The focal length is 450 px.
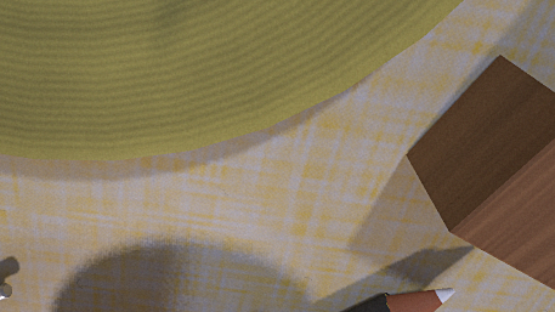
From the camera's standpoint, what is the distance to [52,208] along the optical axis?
0.148 m

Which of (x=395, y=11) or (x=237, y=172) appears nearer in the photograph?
(x=395, y=11)

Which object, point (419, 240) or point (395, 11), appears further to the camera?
point (419, 240)

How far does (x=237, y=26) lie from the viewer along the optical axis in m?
0.107

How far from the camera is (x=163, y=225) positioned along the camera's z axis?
154 mm

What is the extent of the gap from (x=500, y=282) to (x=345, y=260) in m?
0.061

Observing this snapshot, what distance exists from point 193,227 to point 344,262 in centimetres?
5.7

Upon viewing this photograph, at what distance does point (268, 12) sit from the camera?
10.6cm

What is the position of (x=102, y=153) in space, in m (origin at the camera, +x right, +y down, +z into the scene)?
(-0.047, -0.001, 0.117)

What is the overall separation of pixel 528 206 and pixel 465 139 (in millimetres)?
23

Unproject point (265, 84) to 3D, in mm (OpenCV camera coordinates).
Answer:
(-3, -18, 111)

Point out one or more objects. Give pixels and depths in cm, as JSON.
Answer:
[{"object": "block", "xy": [527, 176], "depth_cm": 10.3}]

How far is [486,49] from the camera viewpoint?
0.415ft

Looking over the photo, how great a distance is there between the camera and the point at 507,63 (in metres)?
0.123

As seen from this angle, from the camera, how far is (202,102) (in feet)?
0.370

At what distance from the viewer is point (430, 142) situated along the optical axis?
0.134m
